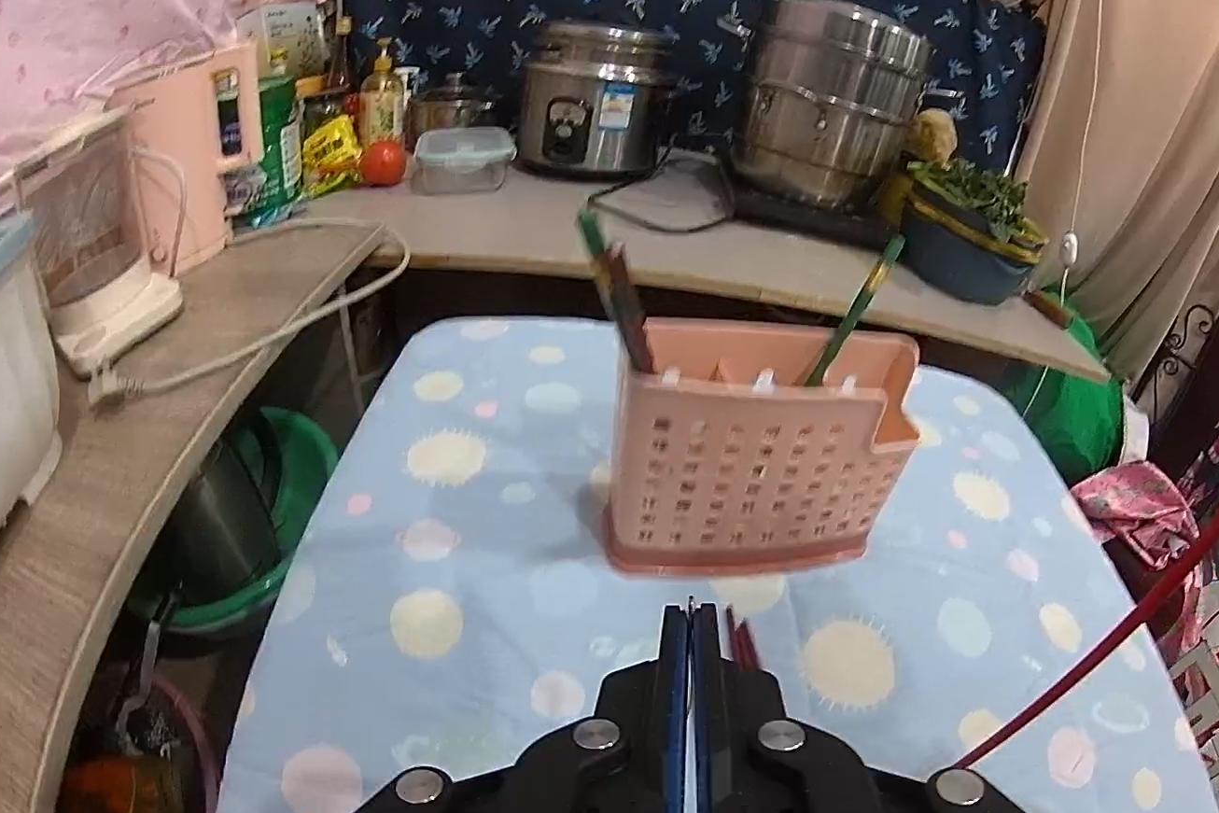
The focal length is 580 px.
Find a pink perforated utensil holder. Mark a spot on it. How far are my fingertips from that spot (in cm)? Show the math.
Where the fingertips would meet: pixel (689, 621), depth ≈ 13.1 cm
Pink perforated utensil holder: pixel (733, 474), depth ≈ 31.4 cm
Ahead = object depth - fingertip depth = 31.4 - 13.1 = 18.3 cm
Right of the fingertips ≈ 2.4 cm
Down from the fingertips ≈ -3.3 cm
Straight-line distance = √(ahead² + right² + down²) = √(18.3² + 2.4² + (-3.3)²) = 18.7 cm
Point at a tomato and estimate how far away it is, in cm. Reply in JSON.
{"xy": [385, 158], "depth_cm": 68.5}
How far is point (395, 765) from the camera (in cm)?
24.0
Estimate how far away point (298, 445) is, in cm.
60.7
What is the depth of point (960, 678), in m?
0.334
